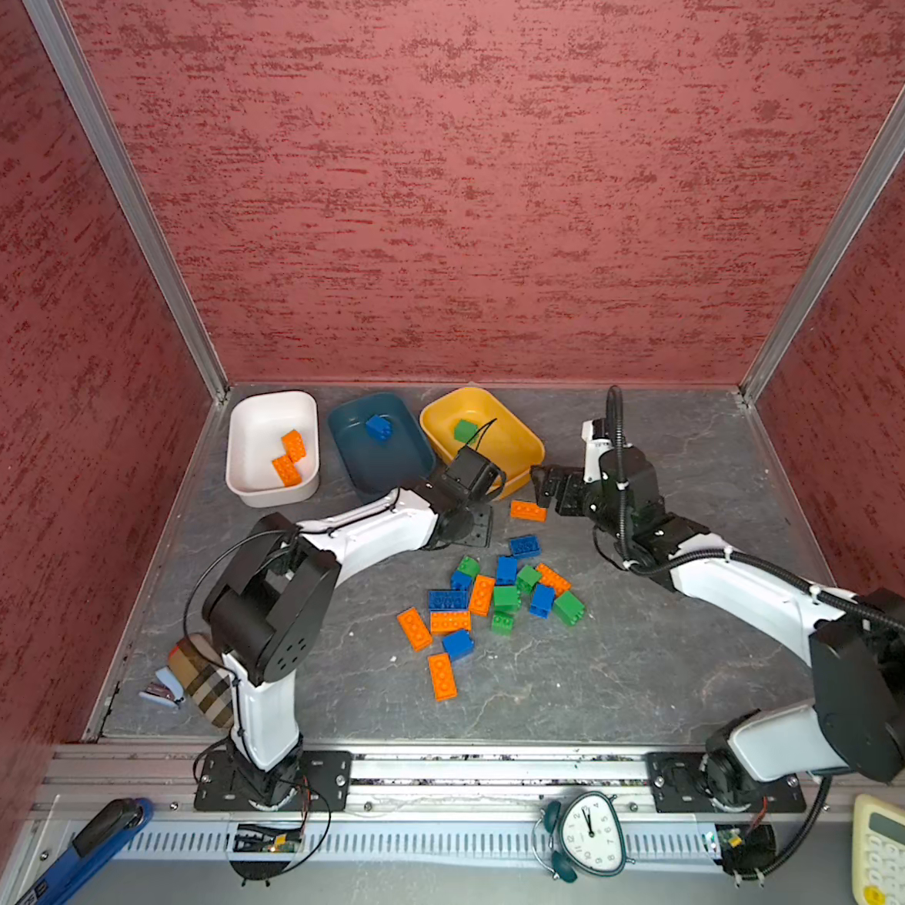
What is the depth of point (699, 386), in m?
1.254
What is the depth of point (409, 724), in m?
0.811
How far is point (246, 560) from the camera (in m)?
0.514
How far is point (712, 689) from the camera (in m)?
0.843
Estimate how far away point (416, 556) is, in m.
0.982
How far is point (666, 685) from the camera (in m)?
0.845
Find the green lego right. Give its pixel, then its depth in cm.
(568, 605), 89.9 cm
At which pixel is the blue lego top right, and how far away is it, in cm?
(521, 546), 97.5 cm
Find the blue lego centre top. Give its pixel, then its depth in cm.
(505, 569), 94.8 cm
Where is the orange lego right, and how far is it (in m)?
(561, 586), 0.935 m
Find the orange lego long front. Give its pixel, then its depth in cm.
(441, 673), 84.5 cm
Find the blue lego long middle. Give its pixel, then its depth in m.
(439, 600), 0.918 m
